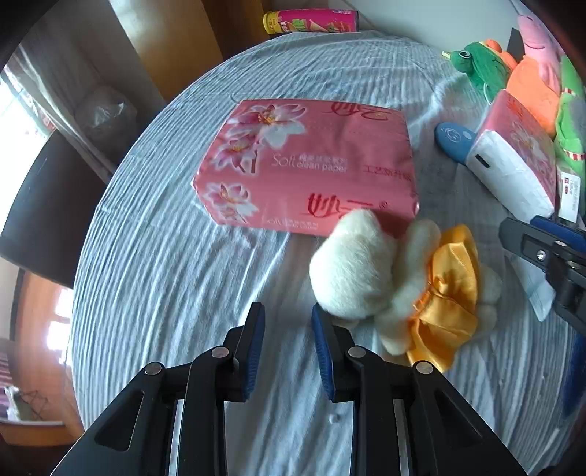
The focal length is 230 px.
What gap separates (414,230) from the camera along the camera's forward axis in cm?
9.5

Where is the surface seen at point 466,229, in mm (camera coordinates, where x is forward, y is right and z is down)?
(89, 90, -11)

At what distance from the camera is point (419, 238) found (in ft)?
0.306

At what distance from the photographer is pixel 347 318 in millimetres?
96

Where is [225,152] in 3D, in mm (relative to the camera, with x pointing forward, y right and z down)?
(109, -34, -52)

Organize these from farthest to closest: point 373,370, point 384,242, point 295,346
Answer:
point 295,346
point 384,242
point 373,370

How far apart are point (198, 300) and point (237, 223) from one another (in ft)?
0.185

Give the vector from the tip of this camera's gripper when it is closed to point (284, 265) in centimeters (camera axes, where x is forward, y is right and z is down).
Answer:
(0.7, -0.3, -2.5)

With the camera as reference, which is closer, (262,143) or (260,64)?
(262,143)

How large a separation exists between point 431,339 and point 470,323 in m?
0.024

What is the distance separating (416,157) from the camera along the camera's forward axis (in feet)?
0.487

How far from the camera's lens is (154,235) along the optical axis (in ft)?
0.533

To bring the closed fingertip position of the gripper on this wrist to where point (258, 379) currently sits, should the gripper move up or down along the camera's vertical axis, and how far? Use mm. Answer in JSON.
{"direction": "down", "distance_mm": 40}

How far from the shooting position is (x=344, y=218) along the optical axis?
96mm

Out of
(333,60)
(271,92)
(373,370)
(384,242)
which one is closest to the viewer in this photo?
(373,370)

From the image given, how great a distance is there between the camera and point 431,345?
87 mm

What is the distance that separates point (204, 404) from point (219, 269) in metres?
0.102

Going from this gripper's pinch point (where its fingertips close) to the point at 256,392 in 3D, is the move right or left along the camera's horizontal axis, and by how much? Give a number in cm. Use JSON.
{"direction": "left", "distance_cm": 1.8}

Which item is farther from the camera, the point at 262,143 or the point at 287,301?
the point at 287,301

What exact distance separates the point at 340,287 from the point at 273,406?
8.2 centimetres

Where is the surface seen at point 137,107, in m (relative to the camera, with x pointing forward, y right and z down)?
(0.692, -0.683, -0.646)

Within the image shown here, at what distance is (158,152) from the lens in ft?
0.675

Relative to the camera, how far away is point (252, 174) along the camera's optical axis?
100mm

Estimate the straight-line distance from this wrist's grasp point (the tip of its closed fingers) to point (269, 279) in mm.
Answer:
21

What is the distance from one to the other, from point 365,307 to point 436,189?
0.115 meters

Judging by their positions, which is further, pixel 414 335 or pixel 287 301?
pixel 287 301

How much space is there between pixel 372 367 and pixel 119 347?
180 mm
